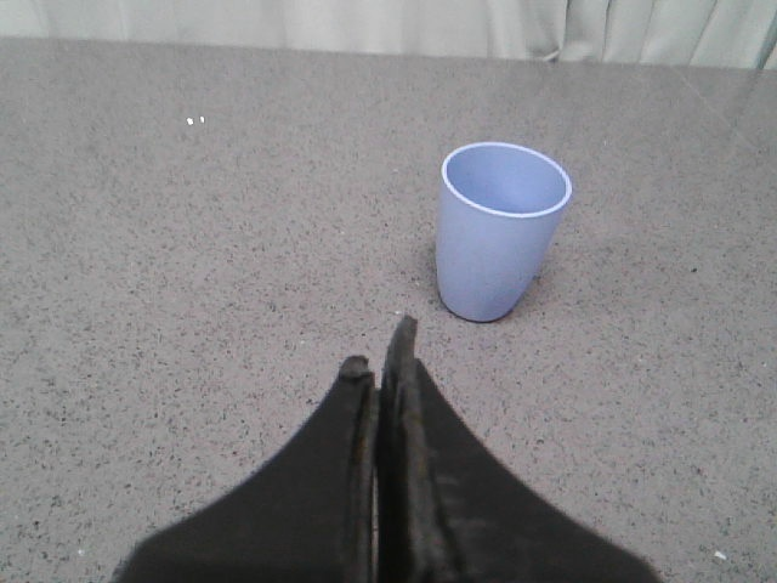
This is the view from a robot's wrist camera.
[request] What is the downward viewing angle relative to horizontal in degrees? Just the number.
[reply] 45
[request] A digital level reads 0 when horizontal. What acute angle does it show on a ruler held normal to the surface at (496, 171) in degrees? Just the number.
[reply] 10
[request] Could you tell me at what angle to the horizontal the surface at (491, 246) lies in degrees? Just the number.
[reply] 84
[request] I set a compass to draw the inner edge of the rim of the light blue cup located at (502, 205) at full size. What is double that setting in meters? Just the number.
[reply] 0.07
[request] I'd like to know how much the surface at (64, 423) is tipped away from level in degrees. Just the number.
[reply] 0
